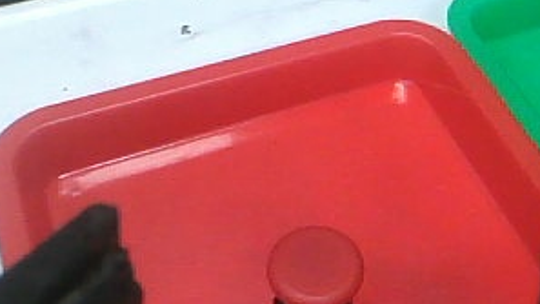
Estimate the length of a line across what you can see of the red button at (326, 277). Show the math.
Real size ≈ 3.6 cm
Edges: (277, 245), (353, 296)
Size in the image = √((353 - 277)² + (296 - 245)²) = 92 px
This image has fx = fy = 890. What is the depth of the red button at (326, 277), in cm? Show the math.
Depth = focal length · real size / size in the image = 890 · 3.6 / 92 = 34.8 cm
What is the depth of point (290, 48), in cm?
50.0
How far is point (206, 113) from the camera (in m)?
0.483
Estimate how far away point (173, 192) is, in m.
0.461
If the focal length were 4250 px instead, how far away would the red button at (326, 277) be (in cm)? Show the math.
Depth = focal length · real size / size in the image = 4250 · 3.6 / 92 = 166.3 cm
